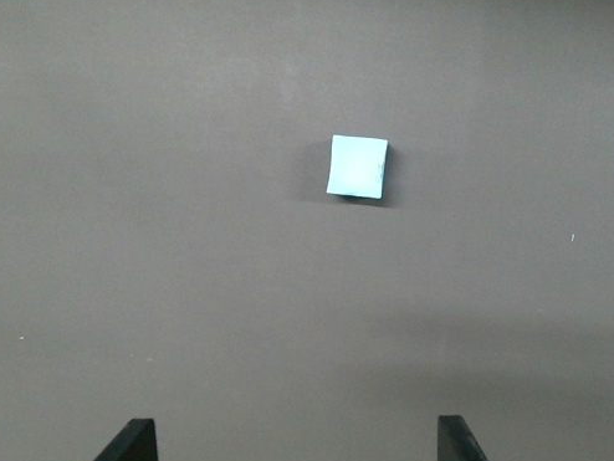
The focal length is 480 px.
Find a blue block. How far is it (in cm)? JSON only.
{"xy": [357, 155], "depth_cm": 50.5}
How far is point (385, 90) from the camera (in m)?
0.542
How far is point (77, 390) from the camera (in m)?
0.656
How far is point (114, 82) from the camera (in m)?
0.576
